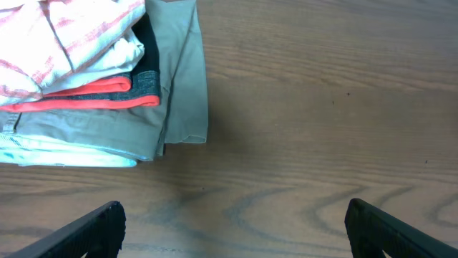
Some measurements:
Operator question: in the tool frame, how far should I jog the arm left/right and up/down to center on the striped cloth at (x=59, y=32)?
left: 151 millimeters and up: 60 millimeters
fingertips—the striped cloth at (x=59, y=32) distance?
220 millimeters
